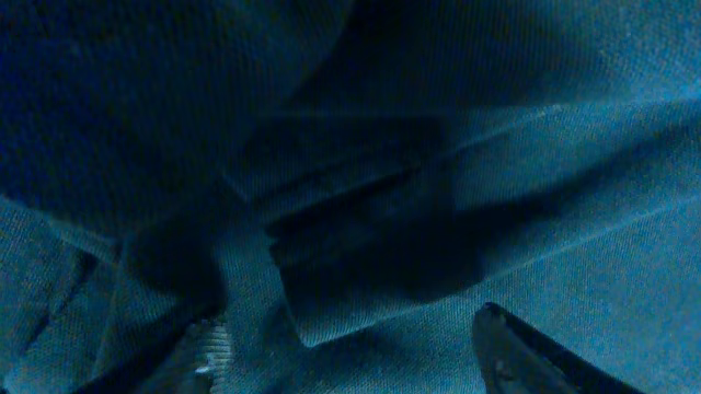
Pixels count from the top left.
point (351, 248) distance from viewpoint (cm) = 9.9
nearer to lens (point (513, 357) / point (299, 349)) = point (513, 357)
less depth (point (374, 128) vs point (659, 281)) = point (374, 128)
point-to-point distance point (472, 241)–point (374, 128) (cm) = 4.5
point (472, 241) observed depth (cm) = 10.3
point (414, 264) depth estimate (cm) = 10.1
